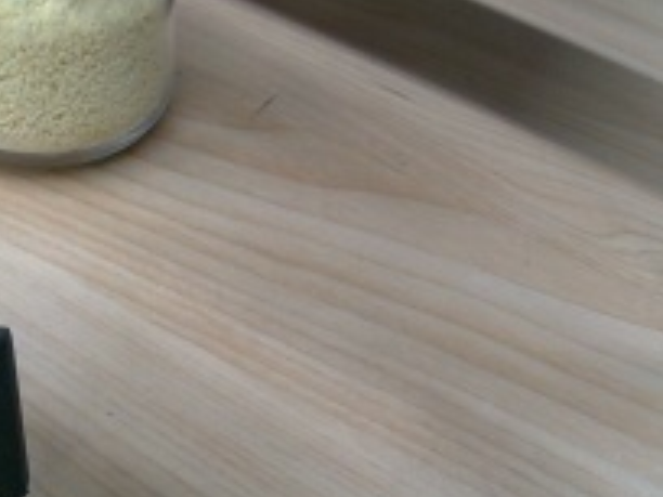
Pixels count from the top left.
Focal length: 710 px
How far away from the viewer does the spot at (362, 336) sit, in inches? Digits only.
3.9

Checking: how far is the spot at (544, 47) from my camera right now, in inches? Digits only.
7.1

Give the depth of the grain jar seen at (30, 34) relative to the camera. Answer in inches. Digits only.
3.5

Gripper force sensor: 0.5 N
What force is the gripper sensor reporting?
0.5 N

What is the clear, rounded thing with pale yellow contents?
A clear jar or container of small grains

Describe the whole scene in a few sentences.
A pale wooden surface with visible grain fills most of the view. The bottom of a clear container holding small, pale yellow grains is at the top left, and part of a black object shows at the lower left edge. A darker, shadowed band runs across the top right.

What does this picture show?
It shows a light wooden surface with part of a clear container of pale yellow grains on it.

